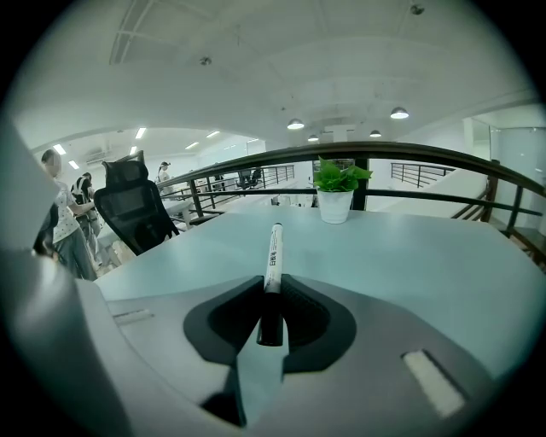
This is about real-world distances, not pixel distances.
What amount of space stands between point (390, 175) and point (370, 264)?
744.3 cm

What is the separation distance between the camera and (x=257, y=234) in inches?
14.33

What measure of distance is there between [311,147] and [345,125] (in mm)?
6314

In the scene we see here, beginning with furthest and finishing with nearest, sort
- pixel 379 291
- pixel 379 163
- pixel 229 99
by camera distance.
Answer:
1. pixel 379 163
2. pixel 229 99
3. pixel 379 291

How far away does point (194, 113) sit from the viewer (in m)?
2.37

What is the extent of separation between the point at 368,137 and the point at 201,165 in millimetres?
8214

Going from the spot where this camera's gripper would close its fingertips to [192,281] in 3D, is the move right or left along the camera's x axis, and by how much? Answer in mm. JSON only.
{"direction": "left", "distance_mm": 149}

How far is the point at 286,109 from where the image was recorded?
13.349ft

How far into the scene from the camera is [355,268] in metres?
0.20

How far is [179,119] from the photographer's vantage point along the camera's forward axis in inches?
85.64

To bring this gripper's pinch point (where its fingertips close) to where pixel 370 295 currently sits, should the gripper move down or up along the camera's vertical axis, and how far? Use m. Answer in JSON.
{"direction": "down", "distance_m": 0.067}

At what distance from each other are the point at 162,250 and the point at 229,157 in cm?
656.8

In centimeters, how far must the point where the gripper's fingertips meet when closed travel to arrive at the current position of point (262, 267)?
14.0

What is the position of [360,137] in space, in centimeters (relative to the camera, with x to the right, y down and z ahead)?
(400.9, -346.6, 483.9)

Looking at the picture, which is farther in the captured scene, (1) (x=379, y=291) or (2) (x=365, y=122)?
(2) (x=365, y=122)

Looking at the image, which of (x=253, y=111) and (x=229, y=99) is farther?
(x=253, y=111)

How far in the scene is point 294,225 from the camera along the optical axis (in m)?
0.39

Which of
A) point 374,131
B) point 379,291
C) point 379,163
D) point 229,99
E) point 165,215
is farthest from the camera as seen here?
point 379,163

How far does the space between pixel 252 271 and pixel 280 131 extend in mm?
6323

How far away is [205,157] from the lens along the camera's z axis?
5.98 metres

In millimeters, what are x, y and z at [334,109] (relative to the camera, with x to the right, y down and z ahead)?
(2478, -4184, 4142)

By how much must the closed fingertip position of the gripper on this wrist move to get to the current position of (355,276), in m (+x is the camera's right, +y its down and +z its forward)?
(0.143, 0.053, 0.076)

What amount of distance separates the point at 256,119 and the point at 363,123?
4589 mm

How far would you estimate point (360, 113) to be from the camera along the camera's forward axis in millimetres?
3987

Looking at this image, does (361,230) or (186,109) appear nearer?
(361,230)

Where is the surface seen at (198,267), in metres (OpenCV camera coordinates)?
(-0.163, 0.119, 0.244)

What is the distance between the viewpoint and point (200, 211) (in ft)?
4.13
